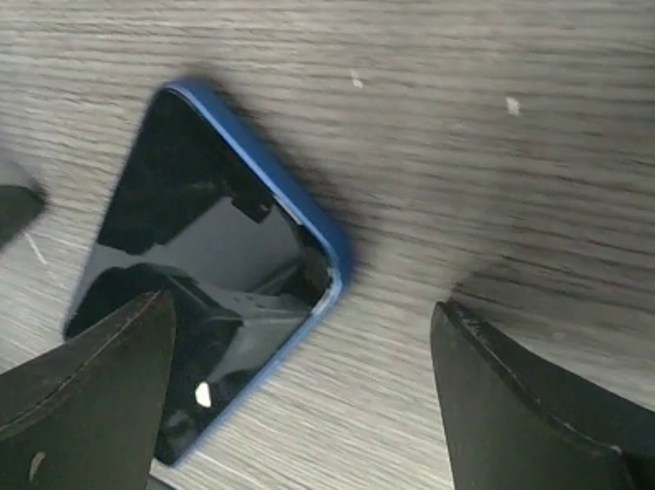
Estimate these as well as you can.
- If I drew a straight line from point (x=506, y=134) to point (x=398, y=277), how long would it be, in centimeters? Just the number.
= 4.5
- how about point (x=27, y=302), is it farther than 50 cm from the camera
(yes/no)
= no
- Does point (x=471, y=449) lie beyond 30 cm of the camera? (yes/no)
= no
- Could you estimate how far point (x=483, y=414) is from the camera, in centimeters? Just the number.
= 10.8
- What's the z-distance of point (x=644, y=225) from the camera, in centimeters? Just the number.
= 11.9
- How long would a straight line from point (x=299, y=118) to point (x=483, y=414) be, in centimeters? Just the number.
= 8.1
